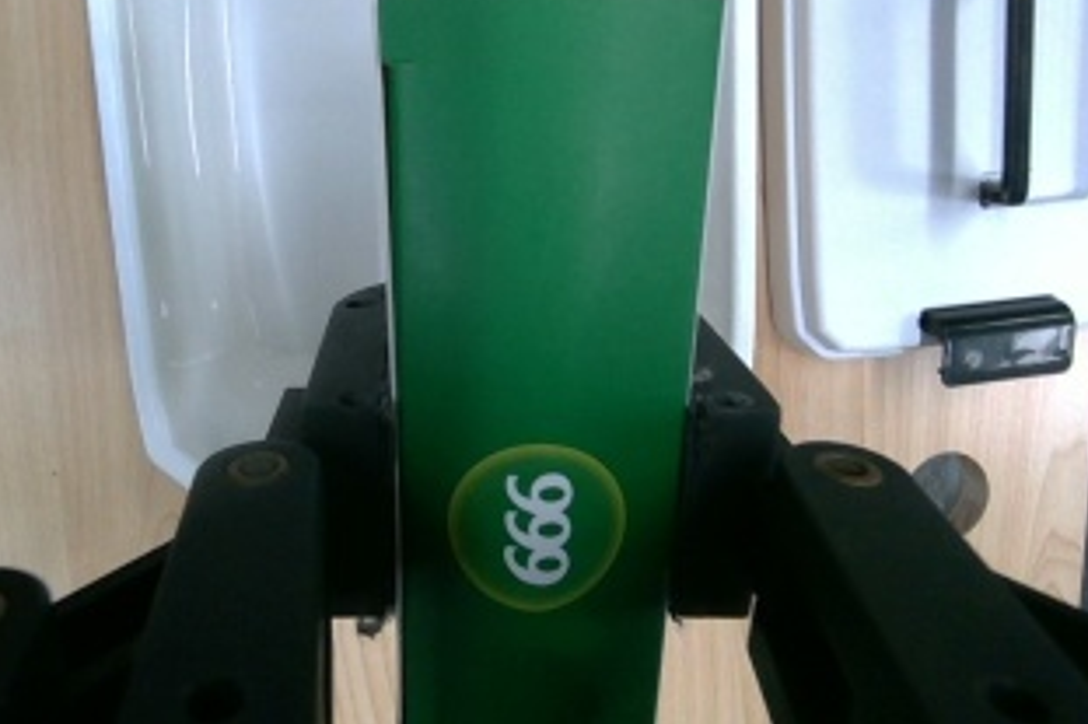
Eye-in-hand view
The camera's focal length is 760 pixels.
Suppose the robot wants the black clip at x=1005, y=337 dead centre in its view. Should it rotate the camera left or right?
right
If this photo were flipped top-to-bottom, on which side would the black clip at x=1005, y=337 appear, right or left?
right
